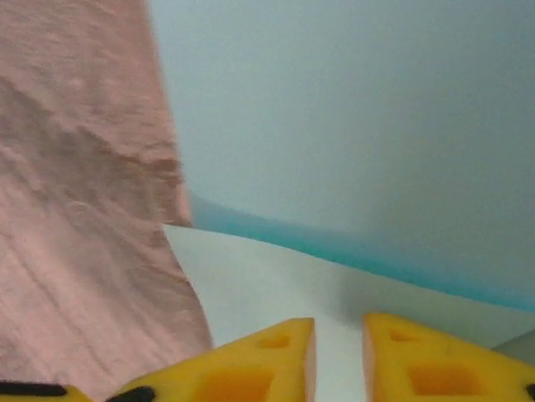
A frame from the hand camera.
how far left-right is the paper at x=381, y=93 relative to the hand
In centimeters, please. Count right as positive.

0.7

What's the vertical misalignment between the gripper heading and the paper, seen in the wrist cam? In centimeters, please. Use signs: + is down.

-4.8

